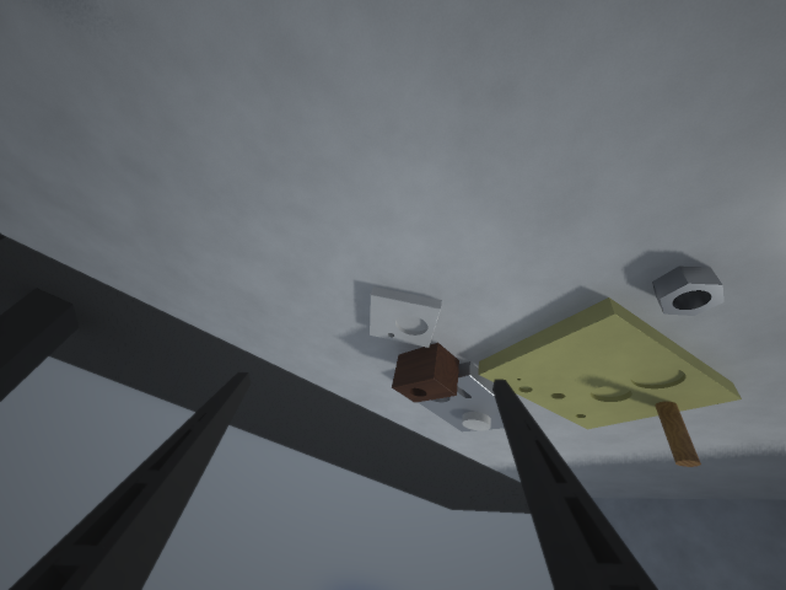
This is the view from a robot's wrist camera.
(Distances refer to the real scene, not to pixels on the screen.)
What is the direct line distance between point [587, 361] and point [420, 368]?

0.16 m

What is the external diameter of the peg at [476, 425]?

0.04 m

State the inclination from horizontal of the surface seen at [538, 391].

1°

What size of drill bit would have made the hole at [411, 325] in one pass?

0.03 m

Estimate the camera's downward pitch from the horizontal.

40°

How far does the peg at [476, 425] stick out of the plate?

0.01 m

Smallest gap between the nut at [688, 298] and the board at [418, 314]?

0.16 m

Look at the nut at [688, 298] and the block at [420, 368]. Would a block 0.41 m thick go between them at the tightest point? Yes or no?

no

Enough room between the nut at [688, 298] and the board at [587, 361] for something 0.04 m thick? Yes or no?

no

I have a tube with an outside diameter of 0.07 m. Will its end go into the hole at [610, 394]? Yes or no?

no

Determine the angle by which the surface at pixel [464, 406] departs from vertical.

89°

